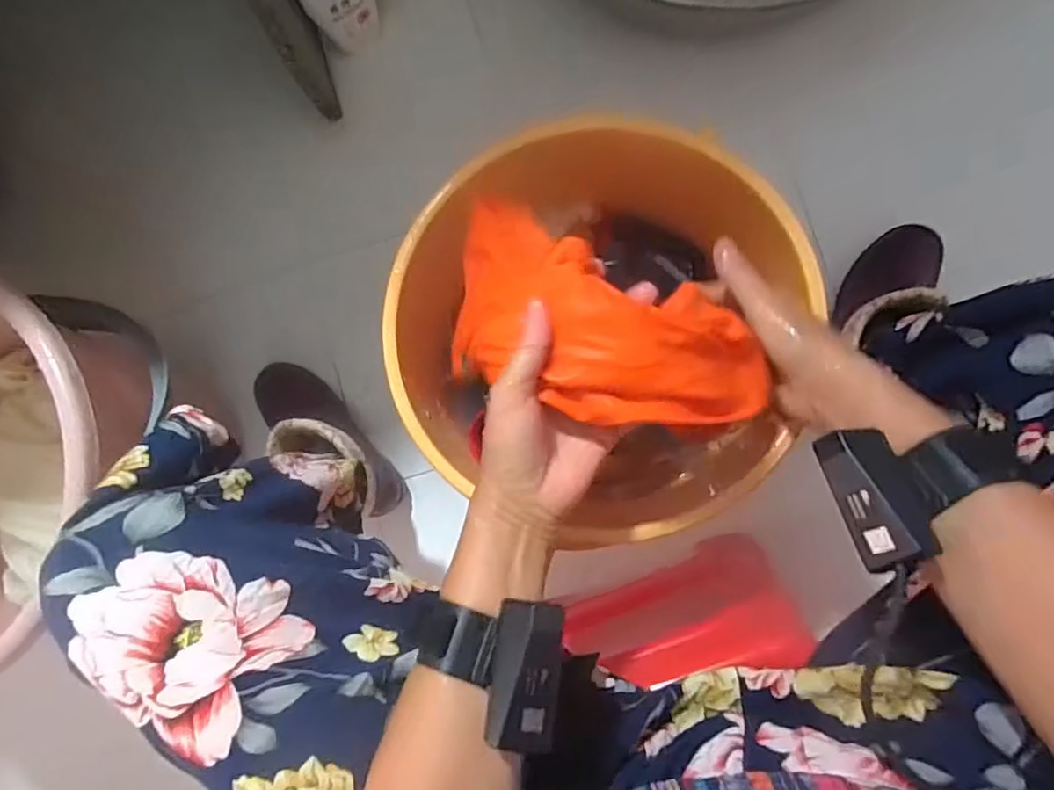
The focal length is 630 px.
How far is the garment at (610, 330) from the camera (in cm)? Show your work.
Edges: (464, 281), (772, 394)
Physical size ≈ 20.4 cm
Size in the image = √((772 − 464)² + (394 − 281)²) = 328 px
Distance from the camera = focal length × physical size / size in the image = 630 × 20.4 / 328 = 39.2 cm
